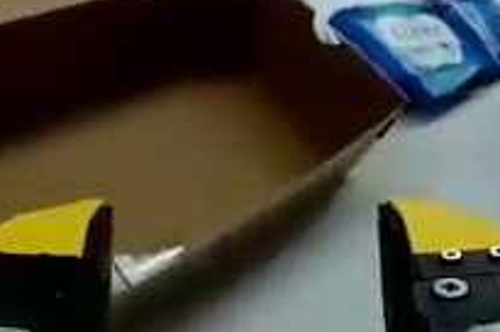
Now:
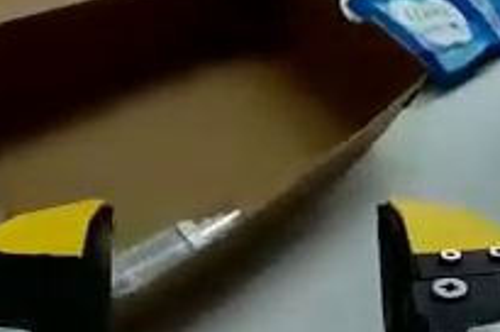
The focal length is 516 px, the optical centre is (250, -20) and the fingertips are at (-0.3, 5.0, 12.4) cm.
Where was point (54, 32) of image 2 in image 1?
[3, 47]
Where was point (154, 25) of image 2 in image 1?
[110, 42]
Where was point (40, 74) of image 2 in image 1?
out of view
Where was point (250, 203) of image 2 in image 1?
[210, 232]
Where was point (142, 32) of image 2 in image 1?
[97, 49]
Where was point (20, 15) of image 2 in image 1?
out of view
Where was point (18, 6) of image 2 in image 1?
out of view
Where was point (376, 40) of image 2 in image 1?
[352, 62]
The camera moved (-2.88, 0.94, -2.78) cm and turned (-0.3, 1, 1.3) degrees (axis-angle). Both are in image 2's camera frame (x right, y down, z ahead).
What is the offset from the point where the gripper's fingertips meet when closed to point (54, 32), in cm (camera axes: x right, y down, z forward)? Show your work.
In image 1: (3, 47)
Lens distortion: too large to triangulate
Depth by eye ≈ 28.3 cm
Right of the camera ≈ -11.3 cm
Down from the camera ≈ 3.0 cm
Offset = (right, down, depth) - fingertips = (-11.3, 3.0, 28.3) - (-0.3, 5.0, 12.4) = (-11.0, -2.0, 15.9) cm
Would the fingertips close on that exact spot? no
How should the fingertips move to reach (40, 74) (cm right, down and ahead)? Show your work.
In image 1: out of view, so can't triangulate
Depth by eye ≈ 29.1 cm
Right of the camera ≈ -12.7 cm
Down from the camera ≈ 5.7 cm
Offset = (right, down, depth) - fingertips = (-12.7, 5.7, 29.1) - (-0.3, 5.0, 12.4) = (-12.4, 0.7, 16.7) cm
Would the fingertips close on that exact spot? no
